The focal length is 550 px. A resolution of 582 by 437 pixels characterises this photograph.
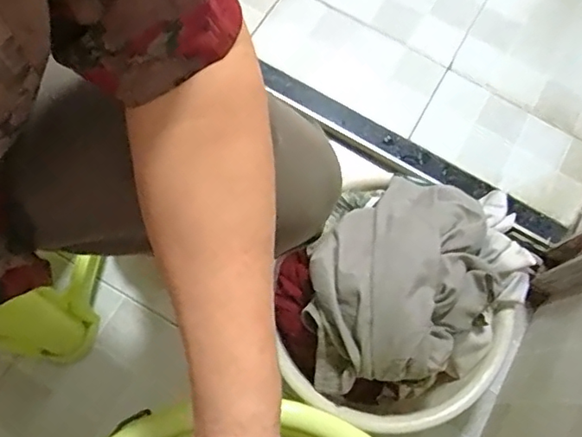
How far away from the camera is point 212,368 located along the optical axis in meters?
0.27

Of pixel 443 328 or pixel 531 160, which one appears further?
pixel 531 160

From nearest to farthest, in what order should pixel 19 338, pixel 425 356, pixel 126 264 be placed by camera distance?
pixel 425 356 < pixel 19 338 < pixel 126 264

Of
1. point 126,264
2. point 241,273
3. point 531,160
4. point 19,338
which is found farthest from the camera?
point 531,160

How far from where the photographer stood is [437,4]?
955mm

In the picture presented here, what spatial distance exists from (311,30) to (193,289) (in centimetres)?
74.5

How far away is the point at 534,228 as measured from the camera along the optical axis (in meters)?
0.79

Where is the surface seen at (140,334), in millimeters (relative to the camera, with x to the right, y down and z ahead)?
(-206, 159, 756)

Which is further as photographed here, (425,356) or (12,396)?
(12,396)

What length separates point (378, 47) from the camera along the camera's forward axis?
0.91 meters

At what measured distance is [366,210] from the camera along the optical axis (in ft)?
2.16

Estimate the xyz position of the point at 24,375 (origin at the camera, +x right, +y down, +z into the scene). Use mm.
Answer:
(-355, 209, 736)

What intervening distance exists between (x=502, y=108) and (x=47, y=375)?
77.4 cm

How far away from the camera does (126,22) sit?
253mm

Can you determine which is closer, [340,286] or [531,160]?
[340,286]

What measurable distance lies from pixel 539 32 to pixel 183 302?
2.792 ft

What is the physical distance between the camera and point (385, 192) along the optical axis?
690mm

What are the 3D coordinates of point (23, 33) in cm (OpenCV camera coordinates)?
(-11.4, -7.9, 23.6)

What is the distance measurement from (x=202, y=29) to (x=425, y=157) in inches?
24.67

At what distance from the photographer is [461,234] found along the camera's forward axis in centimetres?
64.1

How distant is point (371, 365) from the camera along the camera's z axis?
0.59 metres

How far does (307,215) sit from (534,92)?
0.69 m

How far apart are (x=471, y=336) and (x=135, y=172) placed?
19.31 inches
